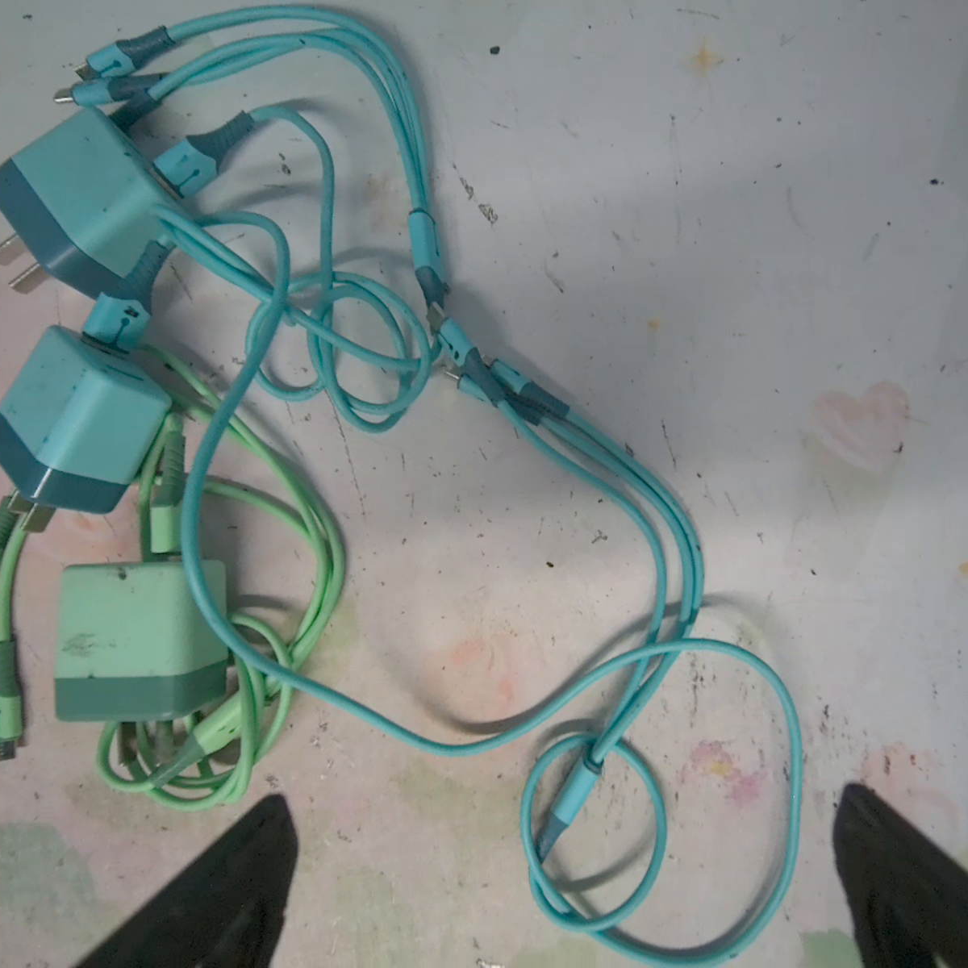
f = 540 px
If a grasp were aimed at the exact centre of this view, on which side of the gripper would the green adapter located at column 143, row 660 be, left or right? left
If this photo were mirrored left to right, would the green plug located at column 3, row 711 end up on the right half? yes
On which side should I place a label so it stays clear of the green plug, left or right? right
If the centre marker had to be moved to sit on the green adapter, should the marker go right or left? left
